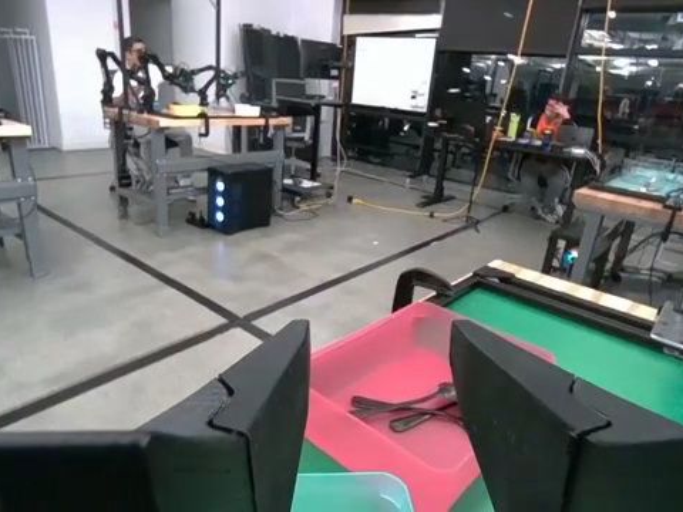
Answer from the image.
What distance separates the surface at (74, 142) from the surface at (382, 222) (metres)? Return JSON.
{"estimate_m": 3.55}
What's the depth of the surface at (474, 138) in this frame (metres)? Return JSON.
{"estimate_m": 3.60}
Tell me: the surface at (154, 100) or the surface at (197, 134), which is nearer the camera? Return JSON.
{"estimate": "surface at (154, 100)"}
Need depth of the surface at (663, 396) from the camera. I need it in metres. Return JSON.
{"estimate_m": 0.57}
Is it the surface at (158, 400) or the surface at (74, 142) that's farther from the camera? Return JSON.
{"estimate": "surface at (74, 142)"}
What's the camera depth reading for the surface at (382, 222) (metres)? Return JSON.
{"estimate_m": 3.76}
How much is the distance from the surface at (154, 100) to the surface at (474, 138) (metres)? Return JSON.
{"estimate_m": 2.34}
